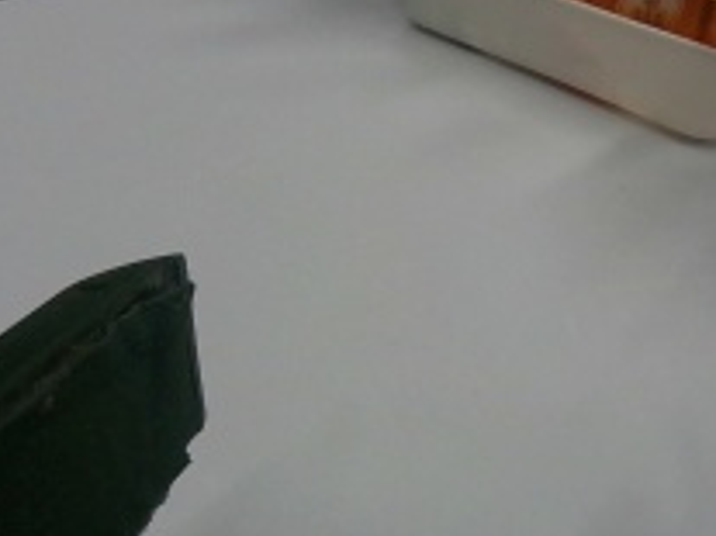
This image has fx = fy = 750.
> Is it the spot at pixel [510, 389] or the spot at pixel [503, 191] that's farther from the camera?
spot at pixel [503, 191]
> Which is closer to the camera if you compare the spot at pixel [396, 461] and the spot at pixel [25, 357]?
spot at pixel [25, 357]
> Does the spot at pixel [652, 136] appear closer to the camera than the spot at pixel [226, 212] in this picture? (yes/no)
no
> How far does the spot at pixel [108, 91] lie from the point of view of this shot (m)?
0.378
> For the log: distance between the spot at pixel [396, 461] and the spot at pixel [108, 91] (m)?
0.250
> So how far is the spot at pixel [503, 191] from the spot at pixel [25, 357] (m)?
0.266
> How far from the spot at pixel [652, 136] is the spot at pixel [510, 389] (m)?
0.195
